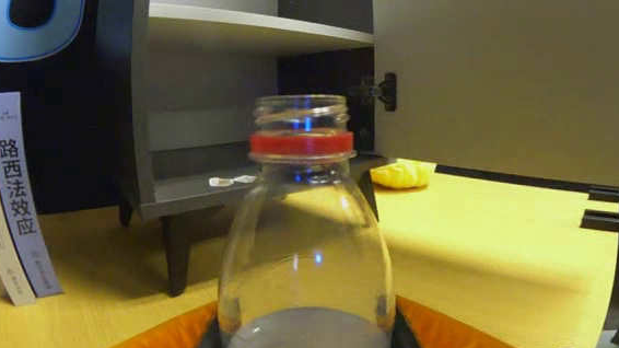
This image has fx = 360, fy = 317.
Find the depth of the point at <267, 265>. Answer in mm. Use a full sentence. In camera coordinates, the point at <267, 265> has a depth of 98mm.
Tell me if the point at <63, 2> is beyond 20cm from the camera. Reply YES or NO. YES
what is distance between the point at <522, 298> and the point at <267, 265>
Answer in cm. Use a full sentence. Taking depth into account, the point at <522, 298> and the point at <267, 265> are 38.7cm apart.
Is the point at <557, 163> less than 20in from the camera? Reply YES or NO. YES
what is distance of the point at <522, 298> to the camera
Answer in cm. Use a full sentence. Looking through the camera, the point at <522, 298> is about 34.0cm away.
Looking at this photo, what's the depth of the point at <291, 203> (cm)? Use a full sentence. The depth of the point at <291, 203> is 10.0cm.
